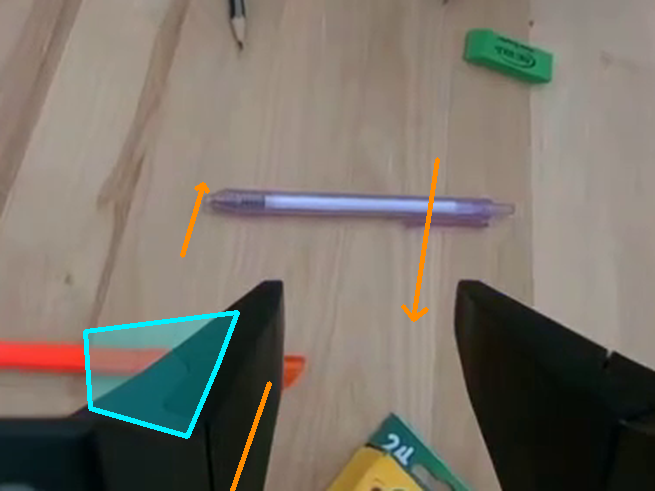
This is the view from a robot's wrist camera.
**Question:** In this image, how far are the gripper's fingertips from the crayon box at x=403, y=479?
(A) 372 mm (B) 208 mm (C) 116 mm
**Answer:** C

